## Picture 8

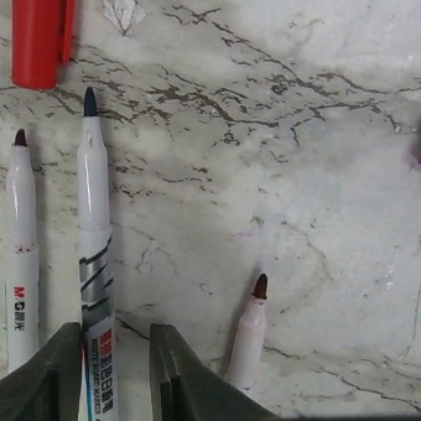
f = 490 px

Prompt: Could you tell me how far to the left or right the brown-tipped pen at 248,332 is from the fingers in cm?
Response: 3.8 right

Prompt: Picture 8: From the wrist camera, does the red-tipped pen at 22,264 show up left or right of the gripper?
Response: left

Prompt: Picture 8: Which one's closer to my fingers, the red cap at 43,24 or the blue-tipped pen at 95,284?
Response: blue-tipped pen

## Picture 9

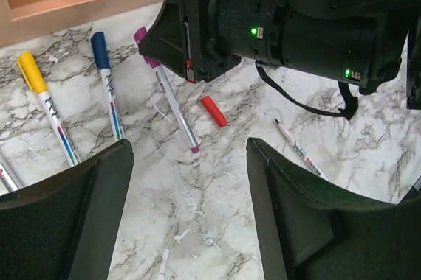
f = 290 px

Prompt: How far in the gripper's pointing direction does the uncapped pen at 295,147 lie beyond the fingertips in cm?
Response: 12.6

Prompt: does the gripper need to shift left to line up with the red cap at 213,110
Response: Nope.

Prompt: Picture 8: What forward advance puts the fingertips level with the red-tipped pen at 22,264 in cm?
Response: 1.1

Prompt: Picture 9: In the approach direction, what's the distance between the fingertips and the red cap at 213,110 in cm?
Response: 13.5

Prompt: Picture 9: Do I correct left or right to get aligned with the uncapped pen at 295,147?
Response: right

